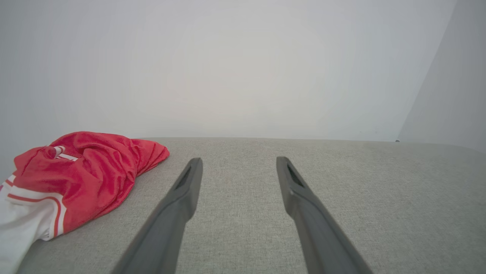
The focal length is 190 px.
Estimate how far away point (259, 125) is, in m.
0.633
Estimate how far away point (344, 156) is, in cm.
32.8
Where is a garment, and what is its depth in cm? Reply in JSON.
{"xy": [70, 183], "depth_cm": 21.4}
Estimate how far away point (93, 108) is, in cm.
54.8
